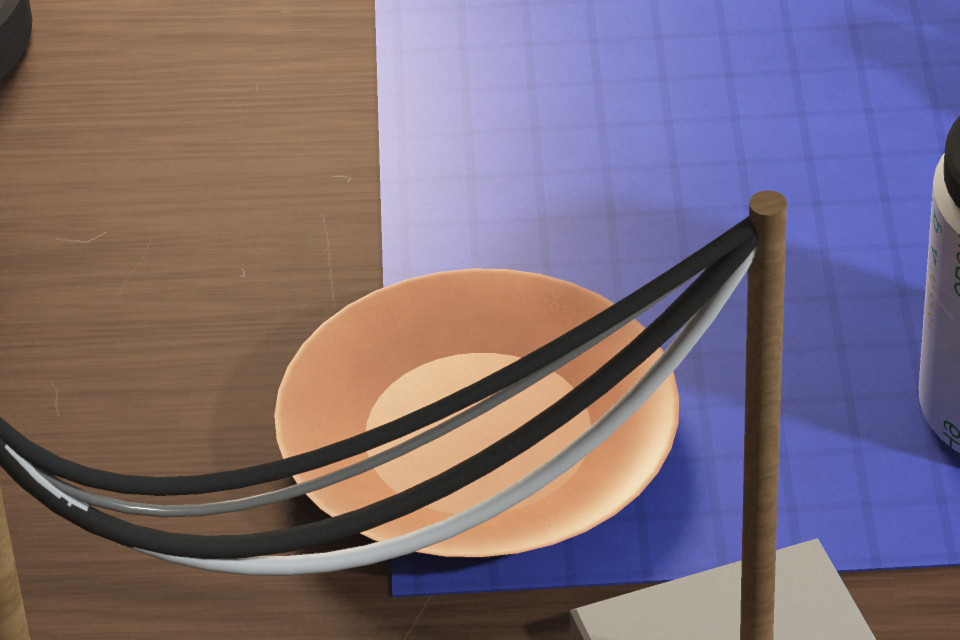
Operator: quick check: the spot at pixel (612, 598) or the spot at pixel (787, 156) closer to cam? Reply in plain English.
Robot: That would be the spot at pixel (612, 598).
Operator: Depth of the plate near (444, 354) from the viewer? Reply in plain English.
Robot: Close to 4.7 ft.
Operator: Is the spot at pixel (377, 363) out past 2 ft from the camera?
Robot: yes
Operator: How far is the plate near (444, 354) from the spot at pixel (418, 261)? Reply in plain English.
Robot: They're about 0.2 ft apart.
